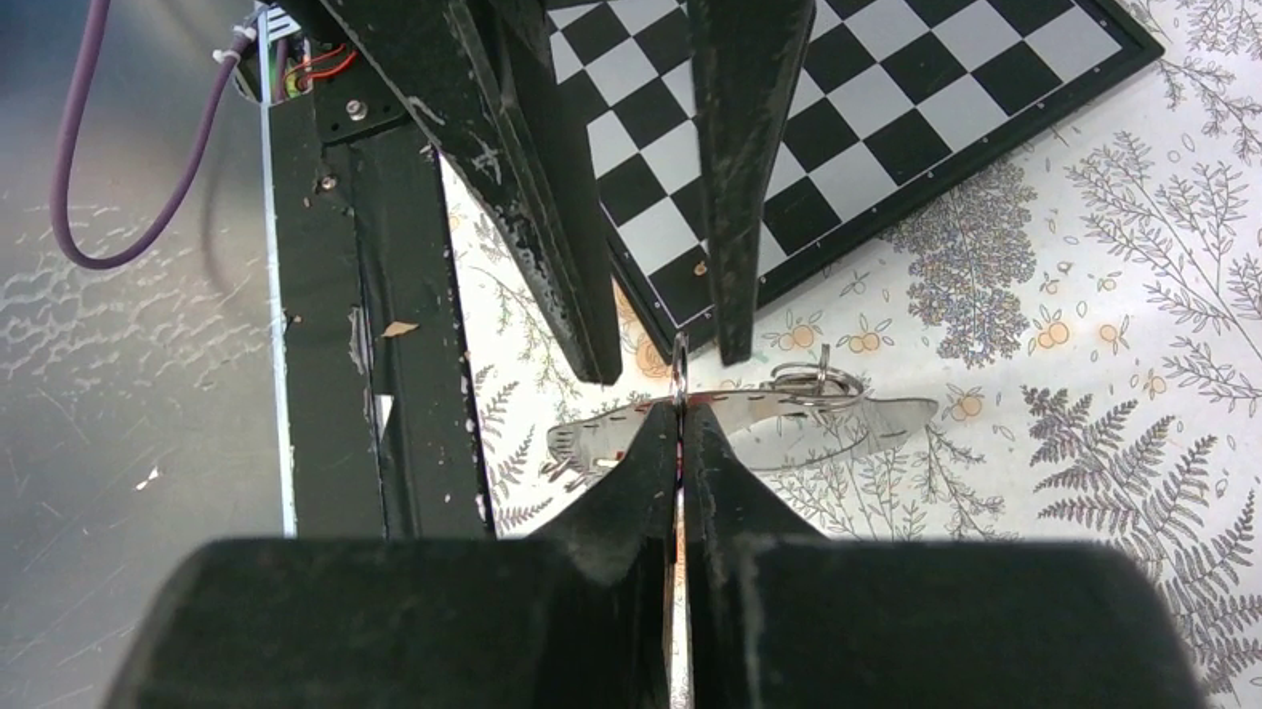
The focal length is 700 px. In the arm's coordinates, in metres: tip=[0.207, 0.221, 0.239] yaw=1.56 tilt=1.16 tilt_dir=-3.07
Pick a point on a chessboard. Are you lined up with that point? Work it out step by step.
Chessboard: pixel (974, 37)
Where the gripper would land if lowered vertically: (769, 486)
Gap right in the image ≈ 0.127 m
Gap up in the image ≈ 0.245 m
Image right, in the arm's axes = (cos(yaw), sin(yaw)) = (cos(1.56), sin(1.56)) = (0.011, 1.000)
Image up, in the arm's axes = (-sin(yaw), cos(yaw)) = (-1.000, 0.011)
Move = gap right × image right + gap up × image up = 0.127 × (0.011, 1.000) + 0.245 × (-1.000, 0.011) = (-0.244, 0.130) m
New position = tip + move = (0.207, 0.221) + (-0.244, 0.130) = (-0.037, 0.351) m
Distance to move = √((-0.244)² + 0.130²) = 0.276 m
Lined up (within 0.02 m)? 0.276 ≥ 0.02, so no
